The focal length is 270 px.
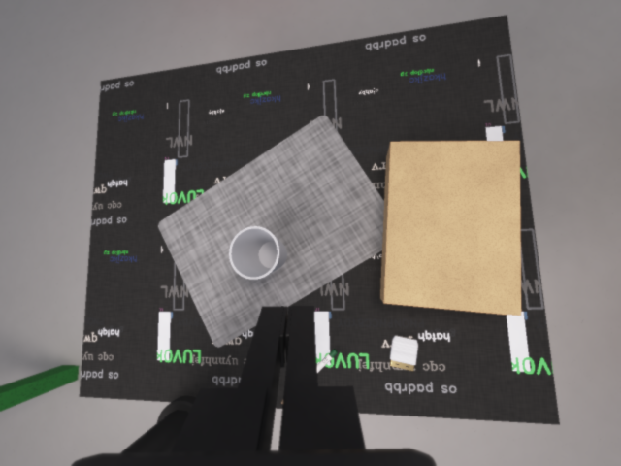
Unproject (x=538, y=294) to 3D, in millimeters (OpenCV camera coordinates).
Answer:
(326, 88, 393)

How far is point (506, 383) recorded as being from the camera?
15.23 inches

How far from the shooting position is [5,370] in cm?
146.1

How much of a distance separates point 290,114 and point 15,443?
2.158m

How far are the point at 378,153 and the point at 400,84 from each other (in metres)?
0.124

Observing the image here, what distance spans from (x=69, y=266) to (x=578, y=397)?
2.373 m

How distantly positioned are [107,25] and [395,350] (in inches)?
89.32

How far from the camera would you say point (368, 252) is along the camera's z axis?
1.442ft

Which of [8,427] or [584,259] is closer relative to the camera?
[584,259]

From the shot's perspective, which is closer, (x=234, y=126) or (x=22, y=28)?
(x=234, y=126)

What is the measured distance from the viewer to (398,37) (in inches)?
18.60

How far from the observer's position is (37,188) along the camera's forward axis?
156.4cm

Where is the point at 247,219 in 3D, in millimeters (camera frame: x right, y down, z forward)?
(-110, -23, 481)

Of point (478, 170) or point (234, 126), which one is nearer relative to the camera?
point (478, 170)

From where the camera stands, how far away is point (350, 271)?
0.441m

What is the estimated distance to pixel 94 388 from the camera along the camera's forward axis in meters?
0.494

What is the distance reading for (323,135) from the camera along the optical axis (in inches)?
18.69
